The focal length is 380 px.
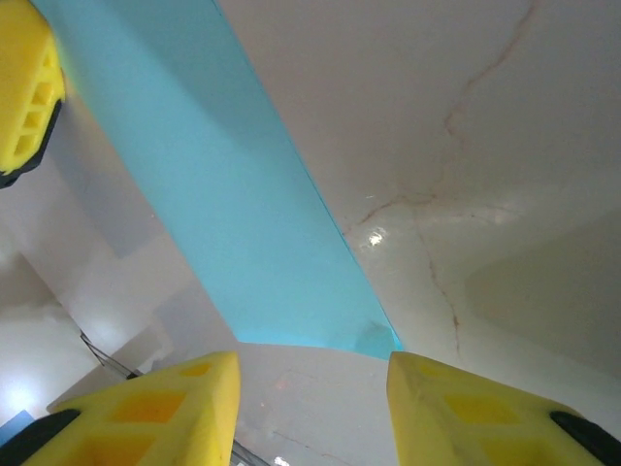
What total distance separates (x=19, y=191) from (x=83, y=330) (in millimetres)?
350

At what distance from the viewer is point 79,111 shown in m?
0.167

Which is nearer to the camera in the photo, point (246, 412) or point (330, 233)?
point (330, 233)

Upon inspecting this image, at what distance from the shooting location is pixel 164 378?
0.248 feet

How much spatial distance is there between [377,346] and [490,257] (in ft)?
0.180

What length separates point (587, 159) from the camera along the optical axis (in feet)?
0.195

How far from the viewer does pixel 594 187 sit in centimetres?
6.1

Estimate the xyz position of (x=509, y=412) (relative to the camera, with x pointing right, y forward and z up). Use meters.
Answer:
(0.035, 0.066, -0.031)

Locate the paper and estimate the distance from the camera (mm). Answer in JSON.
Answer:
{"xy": [244, 195], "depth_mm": 123}

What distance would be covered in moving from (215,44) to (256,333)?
0.125 metres

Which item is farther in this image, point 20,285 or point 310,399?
point 20,285

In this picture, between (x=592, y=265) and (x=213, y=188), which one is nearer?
(x=592, y=265)

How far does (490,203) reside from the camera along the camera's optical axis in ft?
0.240

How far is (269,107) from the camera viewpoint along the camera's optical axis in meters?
0.095

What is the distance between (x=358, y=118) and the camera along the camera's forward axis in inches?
3.19

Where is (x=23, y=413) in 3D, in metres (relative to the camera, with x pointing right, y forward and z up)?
(-0.462, 0.613, -0.292)

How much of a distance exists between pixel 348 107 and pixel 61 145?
190 millimetres

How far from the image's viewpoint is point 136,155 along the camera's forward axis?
15.6cm
